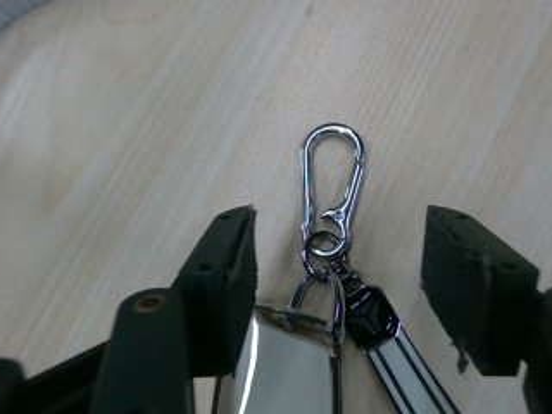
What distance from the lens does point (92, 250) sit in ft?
0.467

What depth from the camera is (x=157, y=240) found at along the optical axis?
138 mm

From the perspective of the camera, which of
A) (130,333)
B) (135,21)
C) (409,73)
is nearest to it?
(130,333)

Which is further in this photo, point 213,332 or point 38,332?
point 38,332

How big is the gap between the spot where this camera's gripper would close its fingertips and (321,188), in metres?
0.023

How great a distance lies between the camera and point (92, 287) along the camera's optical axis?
0.463ft

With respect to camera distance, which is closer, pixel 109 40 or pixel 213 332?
pixel 213 332

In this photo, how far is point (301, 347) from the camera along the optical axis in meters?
0.116

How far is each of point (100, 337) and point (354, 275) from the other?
9.3cm

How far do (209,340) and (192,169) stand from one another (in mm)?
78

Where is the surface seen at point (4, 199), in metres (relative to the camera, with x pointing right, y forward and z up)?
(-0.102, 0.151, 0.003)

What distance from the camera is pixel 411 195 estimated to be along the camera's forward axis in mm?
124

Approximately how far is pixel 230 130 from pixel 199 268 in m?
0.075

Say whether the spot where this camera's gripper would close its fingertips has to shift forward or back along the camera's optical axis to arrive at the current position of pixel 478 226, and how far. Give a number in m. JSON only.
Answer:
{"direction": "back", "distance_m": 0.030}

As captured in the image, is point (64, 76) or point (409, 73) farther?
point (64, 76)

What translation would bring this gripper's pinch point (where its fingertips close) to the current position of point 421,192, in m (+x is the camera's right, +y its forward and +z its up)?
(0.030, 0.012, 0.013)

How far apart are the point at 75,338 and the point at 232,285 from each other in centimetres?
9.5

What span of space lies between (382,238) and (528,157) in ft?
0.186

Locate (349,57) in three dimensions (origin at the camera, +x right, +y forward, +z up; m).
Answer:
(0.027, 0.133, 0.054)

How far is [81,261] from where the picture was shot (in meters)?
0.143

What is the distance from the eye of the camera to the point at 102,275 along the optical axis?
0.462ft

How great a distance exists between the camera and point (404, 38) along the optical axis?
13.0 cm

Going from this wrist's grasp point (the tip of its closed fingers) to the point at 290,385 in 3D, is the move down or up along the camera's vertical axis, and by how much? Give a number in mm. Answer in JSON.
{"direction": "down", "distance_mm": 48}

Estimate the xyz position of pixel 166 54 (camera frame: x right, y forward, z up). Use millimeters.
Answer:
(-41, 145, 58)

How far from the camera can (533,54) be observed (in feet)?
0.399

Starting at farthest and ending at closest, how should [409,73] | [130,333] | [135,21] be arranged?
[135,21] > [409,73] > [130,333]

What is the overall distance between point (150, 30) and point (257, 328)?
11.7cm
